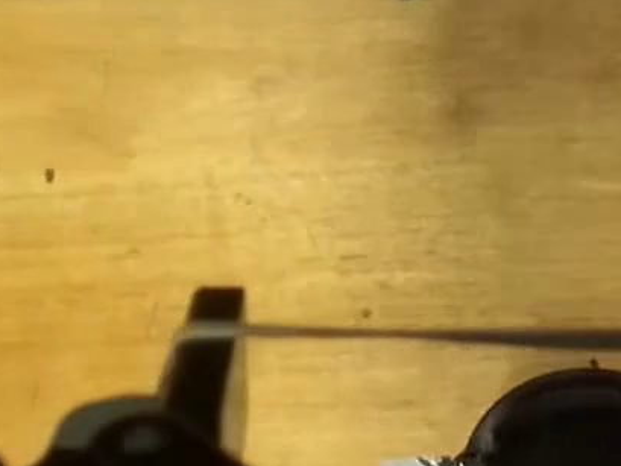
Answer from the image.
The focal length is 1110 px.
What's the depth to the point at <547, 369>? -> roughly 44.8 centimeters
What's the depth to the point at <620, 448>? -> roughly 41.3 centimeters
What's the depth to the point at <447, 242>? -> roughly 44.3 centimeters
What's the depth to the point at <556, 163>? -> roughly 42.6 centimeters
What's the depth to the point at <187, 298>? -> roughly 47.1 centimeters
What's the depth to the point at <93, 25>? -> roughly 44.6 centimeters
